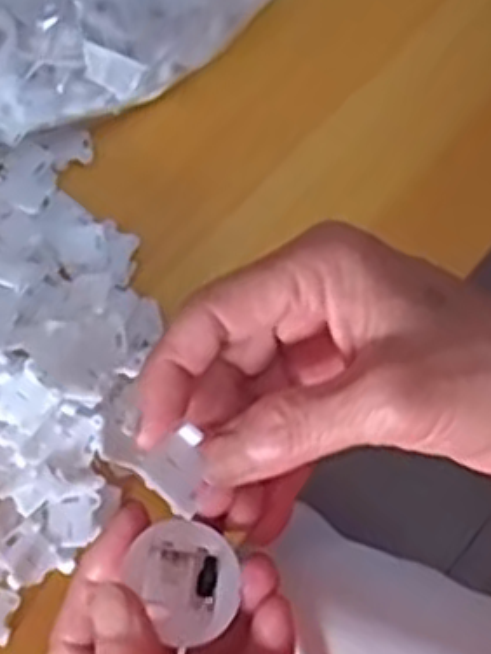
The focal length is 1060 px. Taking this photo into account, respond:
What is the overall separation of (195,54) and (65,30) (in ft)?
0.234

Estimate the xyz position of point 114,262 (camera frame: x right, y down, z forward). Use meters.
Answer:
(-0.056, -0.028, 0.451)

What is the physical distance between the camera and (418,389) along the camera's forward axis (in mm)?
280

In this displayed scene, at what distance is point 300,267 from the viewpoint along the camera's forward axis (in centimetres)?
29.7

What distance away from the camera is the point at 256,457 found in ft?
0.964

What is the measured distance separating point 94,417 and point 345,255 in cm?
15.7

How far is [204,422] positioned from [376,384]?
0.183 feet

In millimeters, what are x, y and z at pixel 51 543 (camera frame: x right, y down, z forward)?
(-74, 81, 403)

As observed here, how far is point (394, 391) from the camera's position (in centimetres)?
27.9

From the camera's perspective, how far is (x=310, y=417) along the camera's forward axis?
0.941ft

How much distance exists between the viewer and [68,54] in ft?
1.431

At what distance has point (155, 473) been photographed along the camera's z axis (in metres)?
0.299

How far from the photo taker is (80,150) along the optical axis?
1.574ft

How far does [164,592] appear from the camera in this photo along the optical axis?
12.02 inches

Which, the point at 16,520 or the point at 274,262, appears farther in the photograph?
the point at 16,520

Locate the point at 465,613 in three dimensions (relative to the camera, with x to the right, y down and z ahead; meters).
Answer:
(0.094, 0.123, 0.488)

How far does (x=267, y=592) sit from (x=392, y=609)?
0.174 m

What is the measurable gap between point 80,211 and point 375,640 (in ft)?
0.708

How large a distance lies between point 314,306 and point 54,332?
15.6 centimetres
